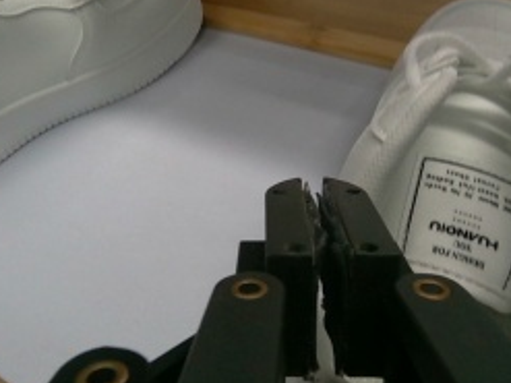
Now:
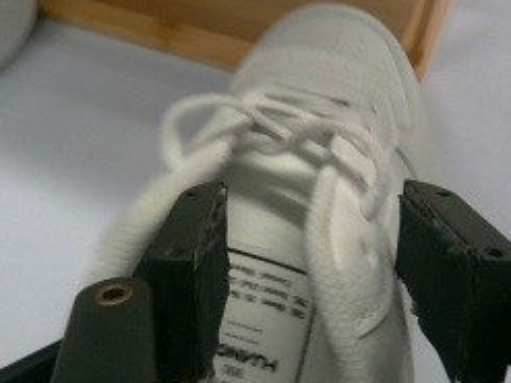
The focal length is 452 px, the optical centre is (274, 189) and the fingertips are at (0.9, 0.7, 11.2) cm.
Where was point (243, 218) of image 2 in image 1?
[452, 140]
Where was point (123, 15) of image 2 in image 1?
[276, 21]
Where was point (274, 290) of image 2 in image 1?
[486, 191]
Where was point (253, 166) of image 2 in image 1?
[453, 105]
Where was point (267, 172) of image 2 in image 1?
[464, 110]
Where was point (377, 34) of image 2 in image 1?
out of view
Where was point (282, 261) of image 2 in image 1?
[489, 171]
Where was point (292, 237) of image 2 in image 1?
[493, 154]
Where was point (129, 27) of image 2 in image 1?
[282, 31]
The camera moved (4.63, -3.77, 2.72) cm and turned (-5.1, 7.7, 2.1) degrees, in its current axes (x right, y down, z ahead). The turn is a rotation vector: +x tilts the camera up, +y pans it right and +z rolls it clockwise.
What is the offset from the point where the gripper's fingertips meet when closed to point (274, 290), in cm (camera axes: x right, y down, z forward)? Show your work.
Same point in image 1: (486, 191)
Lens distortion: small
Corrected for the turn = (486, 191) rotated by (5.1, -7.7, -2.1) degrees = (416, 145)
Shift in y = 145 - 290 = -145 px
Pixels from centre = 145 - 189 = -44 px
Depth = (focal length × move down - pixels from centre × move ahead) / shift = (452 × (-3.77) - (-44) × 2.72) / (-145) = (-1704.04 - (-119.68)) / (-145) = -1584.36 / (-145) = 10.9 cm
Right of the camera = (x - centre x) × depth / focal length = (274 - 274) × 10.9 / 452 = 0.0 cm
Down from the camera = (y - centre y) × depth / focal length = (290 - 189) × 10.9 / 452 = 2.4 cm
From the fingertips = (right, down, depth) - fingertips = (0.0, 2.4, 10.9) - (0.9, 0.7, 11.2) = (-0.9, 1.7, -0.3) cm
Would the fingertips close on that exact spot? maybe
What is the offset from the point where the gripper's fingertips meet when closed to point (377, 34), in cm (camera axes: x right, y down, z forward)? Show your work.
Same point in image 1: out of view, so can't triangulate
Estimated depth ≈ 20.1 cm
Right of the camera = (x - centre x) × depth / focal length = (377 - 274) × 20.1 / 452 = 4.6 cm
Down from the camera = (y - centre y) × depth / focal length = (34 - 189) × 20.1 / 452 = -6.9 cm
From the fingertips = (right, down, depth) - fingertips = (4.6, -6.9, 20.1) - (0.9, 0.7, 11.2) = (3.7, -7.6, 8.9) cm
Would the fingertips close on that exact spot? no
